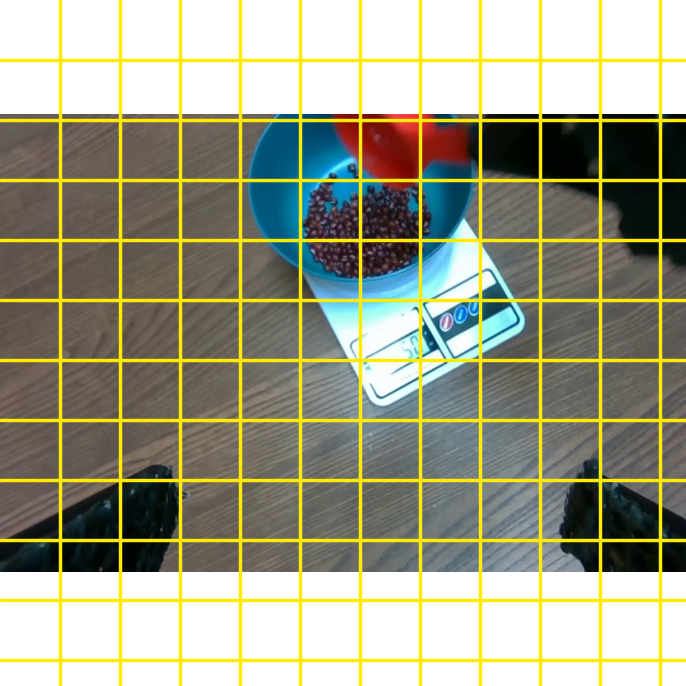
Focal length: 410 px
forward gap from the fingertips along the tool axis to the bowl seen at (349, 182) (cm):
32.6
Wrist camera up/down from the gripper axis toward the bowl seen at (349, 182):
up
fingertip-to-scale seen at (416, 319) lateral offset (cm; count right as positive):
3.2
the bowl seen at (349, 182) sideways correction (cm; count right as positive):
-2.7
